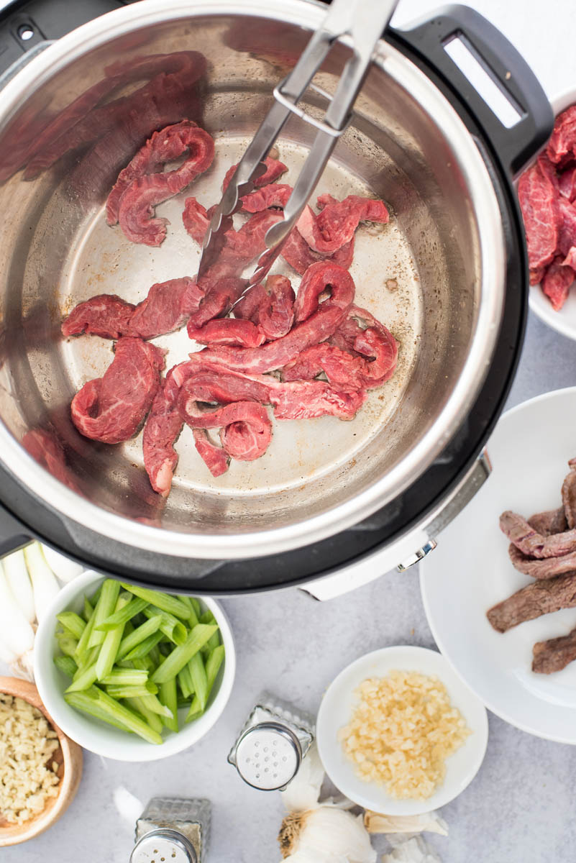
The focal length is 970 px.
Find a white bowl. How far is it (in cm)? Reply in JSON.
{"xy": [99, 729], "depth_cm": 54.8}
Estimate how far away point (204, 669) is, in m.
0.553
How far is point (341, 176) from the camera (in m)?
0.531
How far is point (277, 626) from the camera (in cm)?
56.8
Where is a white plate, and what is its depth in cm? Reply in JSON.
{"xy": [342, 715], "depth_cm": 56.1}
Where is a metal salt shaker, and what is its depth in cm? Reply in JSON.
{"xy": [272, 743], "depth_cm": 53.3}
